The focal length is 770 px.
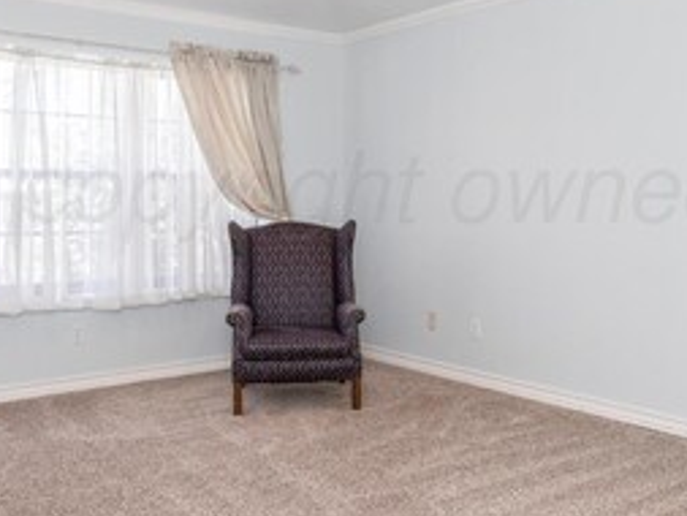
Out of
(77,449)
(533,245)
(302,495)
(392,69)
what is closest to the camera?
(302,495)

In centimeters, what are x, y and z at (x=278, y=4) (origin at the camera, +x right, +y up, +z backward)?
(-44, 179, -530)

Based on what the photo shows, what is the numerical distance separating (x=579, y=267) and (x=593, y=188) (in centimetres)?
47

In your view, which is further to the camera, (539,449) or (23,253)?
(23,253)

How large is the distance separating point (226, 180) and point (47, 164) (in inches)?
46.0

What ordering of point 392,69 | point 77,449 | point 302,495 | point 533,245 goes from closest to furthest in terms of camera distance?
point 302,495 < point 77,449 < point 533,245 < point 392,69

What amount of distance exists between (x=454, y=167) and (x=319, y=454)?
2254mm

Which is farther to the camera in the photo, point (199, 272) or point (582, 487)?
point (199, 272)

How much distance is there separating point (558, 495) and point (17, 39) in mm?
3967

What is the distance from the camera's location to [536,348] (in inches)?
184

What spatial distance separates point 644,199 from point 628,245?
0.89ft

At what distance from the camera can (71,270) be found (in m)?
5.00

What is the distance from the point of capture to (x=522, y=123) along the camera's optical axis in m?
4.67

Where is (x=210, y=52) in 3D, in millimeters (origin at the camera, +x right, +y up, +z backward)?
(-908, 1436, -5320)

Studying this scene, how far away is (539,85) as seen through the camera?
179 inches

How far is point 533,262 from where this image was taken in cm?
467

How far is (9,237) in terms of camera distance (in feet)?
15.7

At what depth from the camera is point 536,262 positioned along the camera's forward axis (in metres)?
4.65

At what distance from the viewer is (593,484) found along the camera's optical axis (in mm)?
3317

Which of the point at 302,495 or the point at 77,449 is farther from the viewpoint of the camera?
the point at 77,449

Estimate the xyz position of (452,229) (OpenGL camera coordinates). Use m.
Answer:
(0.76, 0.21, -5.22)

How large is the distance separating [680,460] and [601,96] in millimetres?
1963

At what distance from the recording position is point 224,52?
5.39 metres
